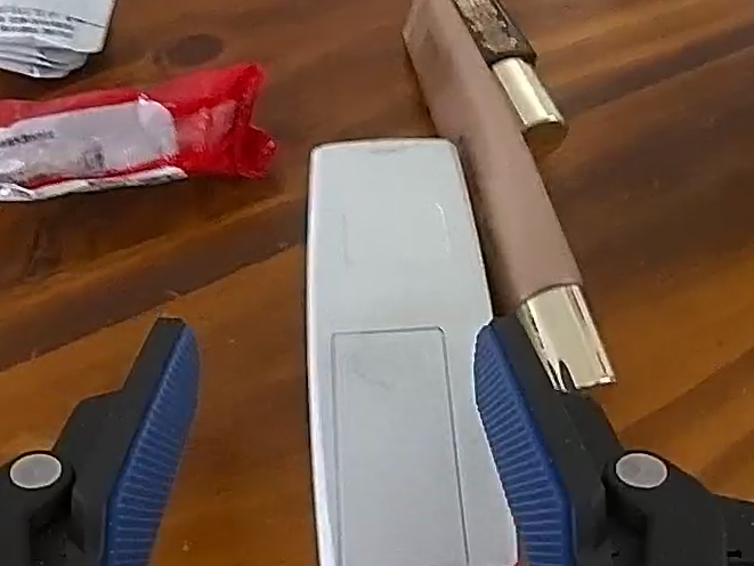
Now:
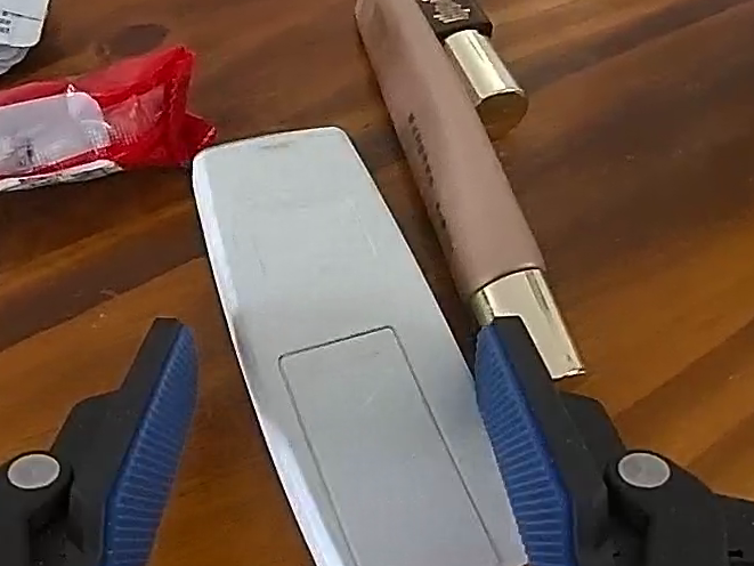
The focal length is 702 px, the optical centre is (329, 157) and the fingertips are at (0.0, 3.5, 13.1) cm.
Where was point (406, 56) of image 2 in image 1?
[457, 81]
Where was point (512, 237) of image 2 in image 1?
[552, 255]
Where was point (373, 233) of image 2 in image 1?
[452, 240]
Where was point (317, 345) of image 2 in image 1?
[370, 344]
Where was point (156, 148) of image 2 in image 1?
[222, 158]
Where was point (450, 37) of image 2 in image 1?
[497, 64]
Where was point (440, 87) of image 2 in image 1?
[489, 112]
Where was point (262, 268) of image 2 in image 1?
[347, 268]
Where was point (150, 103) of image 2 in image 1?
[221, 115]
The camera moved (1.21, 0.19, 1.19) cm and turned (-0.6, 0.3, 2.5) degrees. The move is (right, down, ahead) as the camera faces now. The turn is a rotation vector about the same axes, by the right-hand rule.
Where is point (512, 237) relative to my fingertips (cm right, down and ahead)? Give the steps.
In image 1: (552, 255)
Lens distortion: too large to triangulate
Estimated depth ≈ 13.7 cm
Right of the camera = (x - centre x) × depth / focal length = (512 - 329) × 13.7 / 702 = 3.6 cm
Down from the camera = (y - centre y) × depth / focal length = (237 - 157) × 13.7 / 702 = 1.6 cm
Offset = (right, down, depth) - fingertips = (3.6, 1.6, 13.7) - (0.0, 3.5, 13.1) = (3.6, -1.9, 0.6) cm
Would the fingertips close on that exact spot? maybe
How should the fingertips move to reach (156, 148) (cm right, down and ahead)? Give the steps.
In image 1: (222, 158)
Lens distortion: small
Without the rotation = (222, 158) rotated by (0.6, -0.3, -2.5) degrees = (218, 155)
Shift in x = 218 - 156 = 62 px
Pixels from centre = 218 - 329 = -111 px
Depth = (focal length × move right - pixels from centre × move ahead) / shift = (702 × 1.21 - (-111) × 1.19) / 62 = (849.42 - (-132.09)) / 62 = 981.51 / 62 = 15.8 cm
Right of the camera = (x - centre x) × depth / focal length = (156 - 329) × 15.8 / 702 = -3.9 cm
Down from the camera = (y - centre y) × depth / focal length = (148 - 157) × 15.8 / 702 = -0.2 cm
Offset = (right, down, depth) - fingertips = (-3.9, -0.2, 15.8) - (0.0, 3.5, 13.1) = (-3.9, -3.7, 2.7) cm
Would the fingertips close on that exact spot? no
